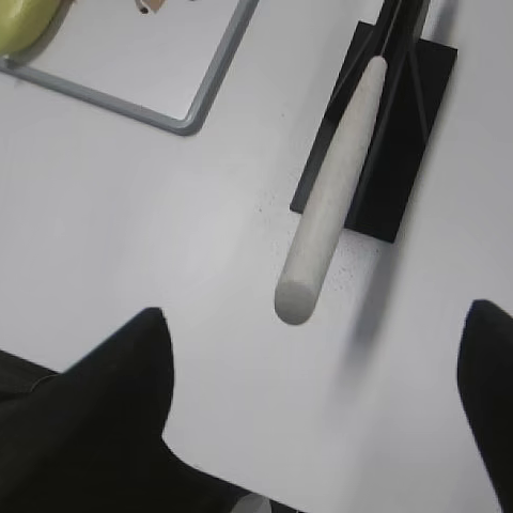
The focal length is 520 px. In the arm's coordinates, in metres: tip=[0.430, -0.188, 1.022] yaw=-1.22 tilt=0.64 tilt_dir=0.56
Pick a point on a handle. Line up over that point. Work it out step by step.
Handle: pixel (315, 241)
Going straight down, the gripper lands at: (366, 341)
Offset right in the picture ~ -0.013 m
Offset up in the picture ~ 0.042 m
Picture right, in the arm's axes = (cos(yaw), sin(yaw)) = (cos(-1.22), sin(-1.22)) = (0.344, -0.939)
Picture up, in the arm's axes = (-sin(yaw), cos(yaw)) = (0.939, 0.344)
Move = offset right * picture right + offset up * picture up = -0.013 * (0.344, -0.939) + 0.042 * (0.939, 0.344) = (0.035, 0.027) m
Goal = tip + move = (0.430, -0.188) + (0.035, 0.027) = (0.465, -0.161) m
Distance to move = sqrt(0.035**2 + 0.027**2) = 0.044 m
Lined up before moving (within 0.02 m)? 0.044 >= 0.02, so no
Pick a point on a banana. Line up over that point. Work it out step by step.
Banana: pixel (16, 24)
Going straight down, the gripper lands at: (366, 341)
Offset right in the picture ~ -0.241 m
Offset up in the picture ~ 0.226 m
Picture right, in the arm's axes = (cos(yaw), sin(yaw)) = (cos(-1.22), sin(-1.22)) = (0.344, -0.939)
Picture up, in the arm's axes = (-sin(yaw), cos(yaw)) = (0.939, 0.344)
Move = offset right * picture right + offset up * picture up = -0.241 * (0.344, -0.939) + 0.226 * (0.939, 0.344) = (0.129, 0.304) m
Goal = tip + move = (0.430, -0.188) + (0.129, 0.304) = (0.559, 0.116) m
Distance to move = sqrt(0.129**2 + 0.304**2) = 0.330 m
Lined up before moving (within 0.02 m)? 0.330 >= 0.02, so no
